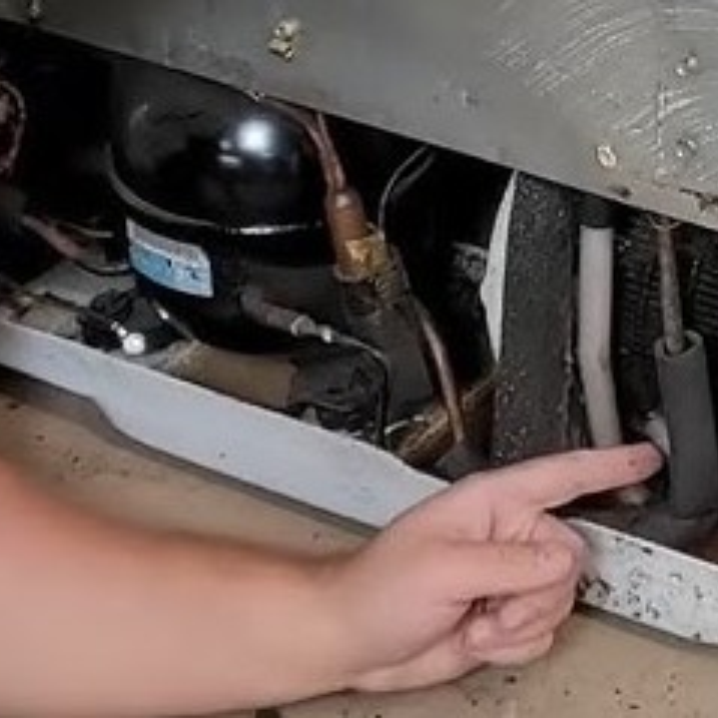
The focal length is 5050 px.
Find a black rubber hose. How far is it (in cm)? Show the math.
Position in the image: (686, 449)
Edges: (686, 545), (689, 331)
Apparent size = √((689 − 686)² + (545 − 331)²) = 214 px
Physical size ≈ 11.4 cm
Distance = focal length × physical size ÷ apparent size = 5050 × 11.4 ÷ 214 = 269.0 cm
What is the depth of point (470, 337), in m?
2.833
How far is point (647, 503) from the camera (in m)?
2.752
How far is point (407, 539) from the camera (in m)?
2.601
